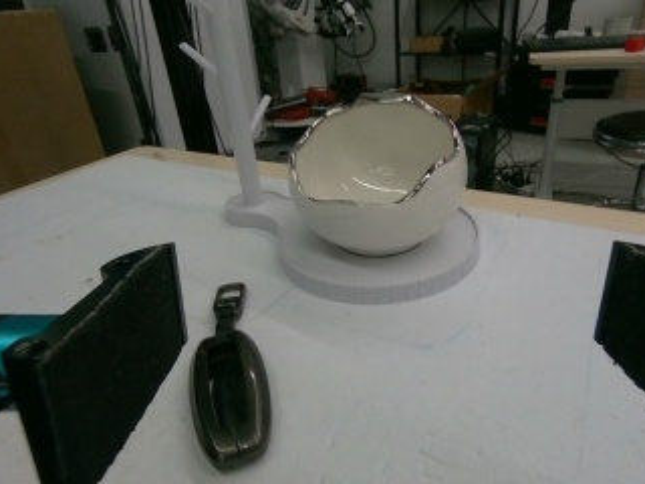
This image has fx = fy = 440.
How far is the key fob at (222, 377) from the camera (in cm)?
24.1
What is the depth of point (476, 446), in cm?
20.4
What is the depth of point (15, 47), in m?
1.596
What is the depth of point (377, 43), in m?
3.063
